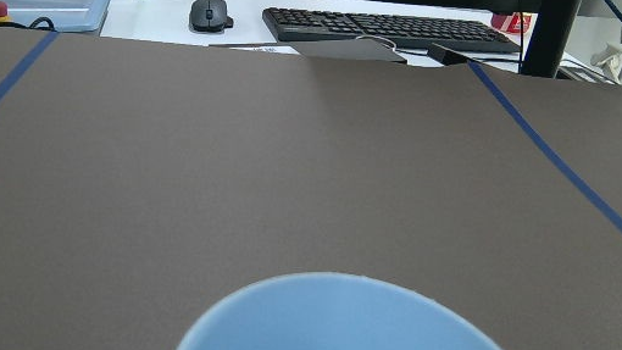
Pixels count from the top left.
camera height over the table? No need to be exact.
0.18 m.
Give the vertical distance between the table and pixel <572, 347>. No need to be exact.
0.00 m.
